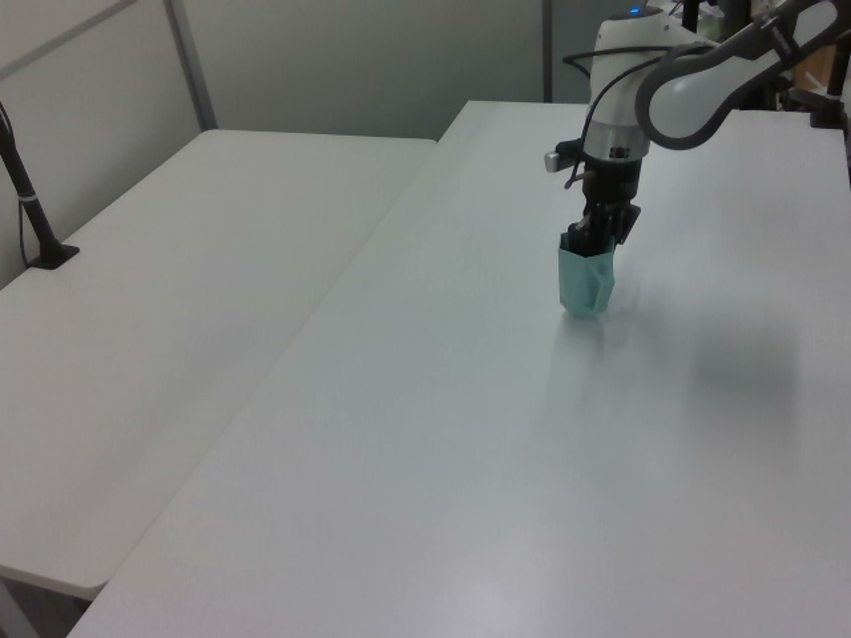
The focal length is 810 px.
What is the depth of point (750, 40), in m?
0.860
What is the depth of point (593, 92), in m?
1.037
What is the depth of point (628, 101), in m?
1.013
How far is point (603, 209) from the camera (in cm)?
110.8
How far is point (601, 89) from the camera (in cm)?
101.8
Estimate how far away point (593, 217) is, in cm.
110.6
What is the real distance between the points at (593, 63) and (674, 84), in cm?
15.3
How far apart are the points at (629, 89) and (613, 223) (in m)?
0.204
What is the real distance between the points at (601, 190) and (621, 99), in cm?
12.7
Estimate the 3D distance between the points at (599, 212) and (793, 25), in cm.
34.0
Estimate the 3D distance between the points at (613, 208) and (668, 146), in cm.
18.0
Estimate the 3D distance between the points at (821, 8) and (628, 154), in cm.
28.1
